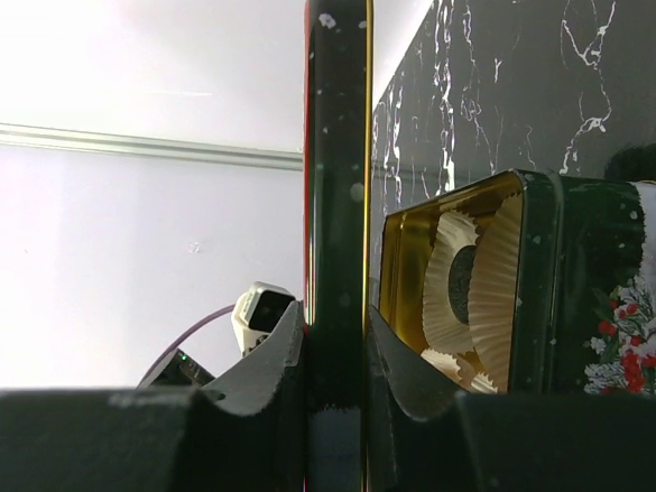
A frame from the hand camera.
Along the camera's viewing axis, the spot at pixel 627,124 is 16.2 centimeters out.
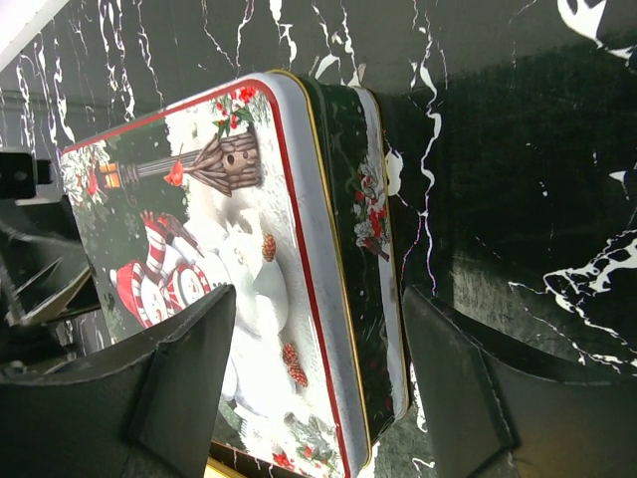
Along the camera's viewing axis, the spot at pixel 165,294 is 19.4 centimeters out.
